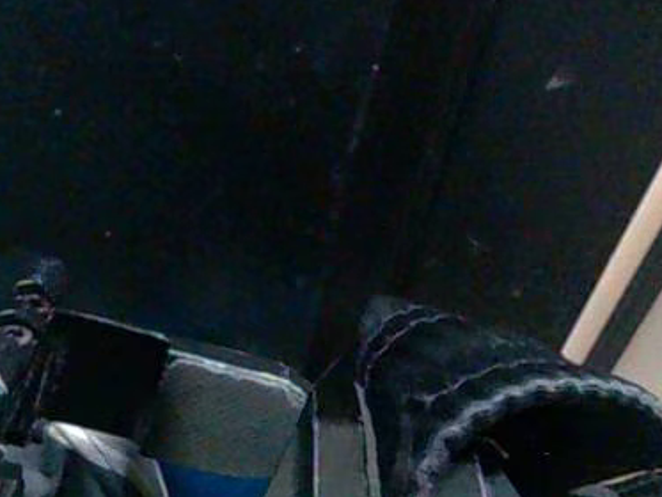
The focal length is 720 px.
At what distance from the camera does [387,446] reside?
0.08 meters

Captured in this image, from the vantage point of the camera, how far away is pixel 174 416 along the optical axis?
14.1 centimetres

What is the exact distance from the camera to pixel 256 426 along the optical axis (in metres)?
0.14

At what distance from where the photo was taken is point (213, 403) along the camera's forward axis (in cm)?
14.0

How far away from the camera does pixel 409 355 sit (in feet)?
0.30

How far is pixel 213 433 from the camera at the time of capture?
0.14m

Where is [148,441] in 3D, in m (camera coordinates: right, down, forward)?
(-0.037, 0.039, 0.143)

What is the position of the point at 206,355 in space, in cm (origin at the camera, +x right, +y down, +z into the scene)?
(-2.5, 2.1, 14.0)

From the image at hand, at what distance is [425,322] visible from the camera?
0.10 meters

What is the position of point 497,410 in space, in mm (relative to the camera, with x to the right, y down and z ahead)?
(18, 17, 76)

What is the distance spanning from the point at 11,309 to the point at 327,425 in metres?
0.05

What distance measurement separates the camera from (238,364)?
141mm

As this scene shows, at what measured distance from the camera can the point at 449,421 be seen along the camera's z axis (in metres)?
0.07
